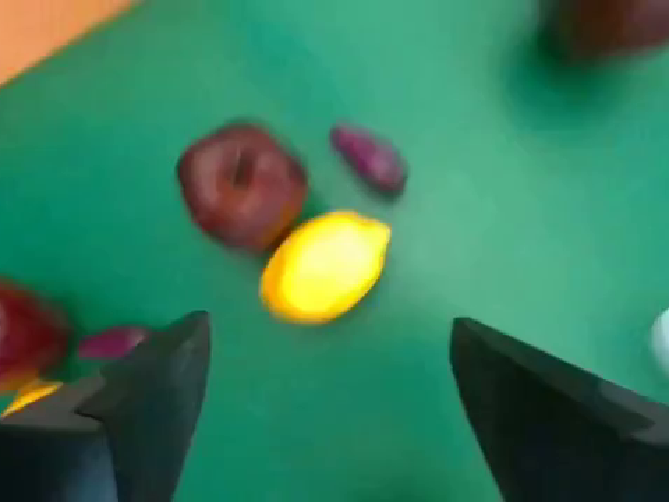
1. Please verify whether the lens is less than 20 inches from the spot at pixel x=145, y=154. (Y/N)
Y
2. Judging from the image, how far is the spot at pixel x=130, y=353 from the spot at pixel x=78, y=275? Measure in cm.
~25.3 centimetres
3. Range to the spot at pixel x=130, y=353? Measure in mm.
About 78 millimetres from the camera.
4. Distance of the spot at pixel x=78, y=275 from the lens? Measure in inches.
Somewhere near 11.4 inches.
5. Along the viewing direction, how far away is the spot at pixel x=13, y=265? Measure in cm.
It's roughly 29.8 centimetres from the lens.
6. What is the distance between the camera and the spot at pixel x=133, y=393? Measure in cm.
It's about 6.3 centimetres away.
